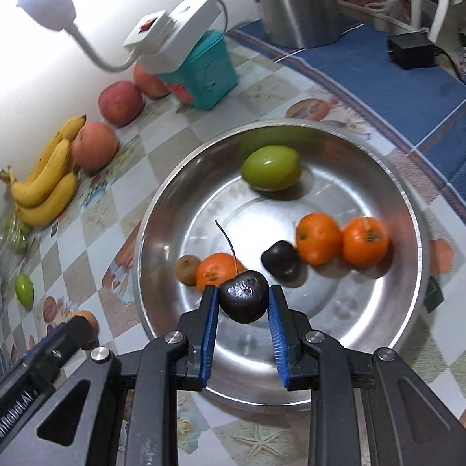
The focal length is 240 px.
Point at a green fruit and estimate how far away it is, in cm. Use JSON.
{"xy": [272, 168], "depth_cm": 18.8}
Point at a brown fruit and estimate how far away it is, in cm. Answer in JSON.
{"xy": [185, 269], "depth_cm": 19.3}
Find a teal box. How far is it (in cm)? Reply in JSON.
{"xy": [205, 77], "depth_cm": 23.8}
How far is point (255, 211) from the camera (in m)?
0.215
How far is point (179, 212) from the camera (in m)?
0.225
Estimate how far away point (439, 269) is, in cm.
14.5
